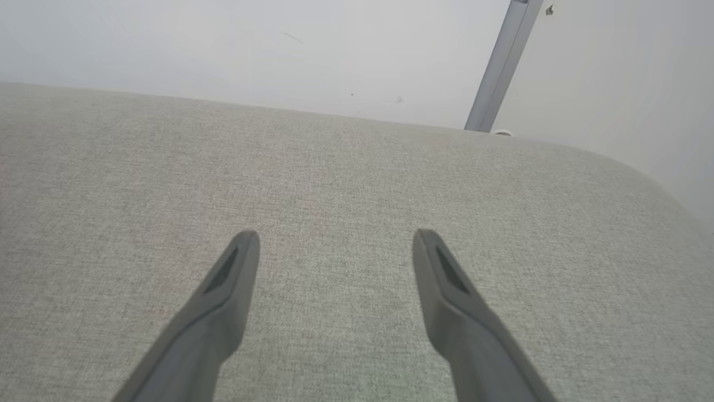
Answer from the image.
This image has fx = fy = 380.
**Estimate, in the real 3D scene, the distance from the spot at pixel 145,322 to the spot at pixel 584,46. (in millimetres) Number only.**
653

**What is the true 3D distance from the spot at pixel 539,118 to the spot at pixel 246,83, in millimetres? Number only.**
475

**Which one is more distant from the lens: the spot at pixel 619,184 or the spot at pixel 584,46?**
spot at pixel 584,46

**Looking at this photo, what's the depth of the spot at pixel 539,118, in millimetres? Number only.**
646

